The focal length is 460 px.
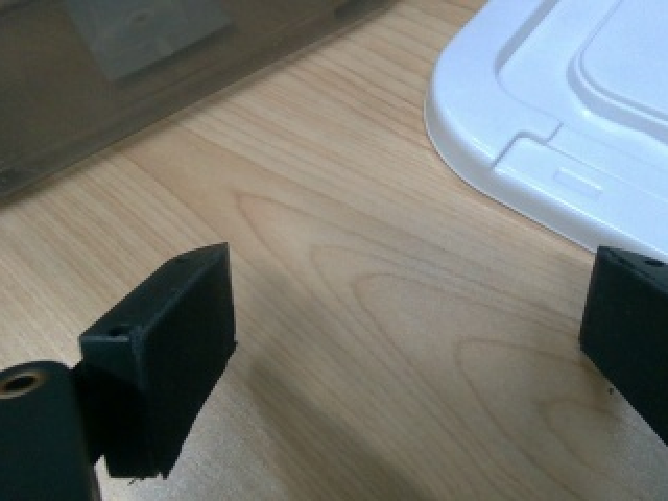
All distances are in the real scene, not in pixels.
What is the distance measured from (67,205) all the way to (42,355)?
0.05 m

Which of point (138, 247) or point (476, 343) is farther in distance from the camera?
point (138, 247)

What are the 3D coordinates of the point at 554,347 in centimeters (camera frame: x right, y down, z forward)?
(5.0, 2.2, 10.0)

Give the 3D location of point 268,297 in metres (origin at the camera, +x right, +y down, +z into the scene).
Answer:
(-0.017, 0.012, 0.118)

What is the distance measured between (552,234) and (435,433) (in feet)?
0.19

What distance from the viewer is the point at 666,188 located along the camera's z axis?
0.347 feet

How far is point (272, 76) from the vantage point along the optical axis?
0.16 metres

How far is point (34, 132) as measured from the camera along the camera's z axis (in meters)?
0.15

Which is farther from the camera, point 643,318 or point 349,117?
point 349,117

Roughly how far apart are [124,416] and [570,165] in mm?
111

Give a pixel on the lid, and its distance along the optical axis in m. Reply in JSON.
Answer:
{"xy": [654, 147], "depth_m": 0.114}

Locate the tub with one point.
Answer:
(78, 86)

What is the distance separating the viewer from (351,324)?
0.11 meters

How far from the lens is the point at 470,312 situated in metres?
0.11

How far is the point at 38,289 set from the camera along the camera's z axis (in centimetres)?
13.0

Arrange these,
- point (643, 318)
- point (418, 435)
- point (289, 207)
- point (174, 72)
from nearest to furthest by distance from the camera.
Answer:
point (643, 318)
point (418, 435)
point (289, 207)
point (174, 72)

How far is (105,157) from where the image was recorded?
0.503 ft

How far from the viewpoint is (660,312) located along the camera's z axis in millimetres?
67

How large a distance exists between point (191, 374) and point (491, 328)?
0.07 meters
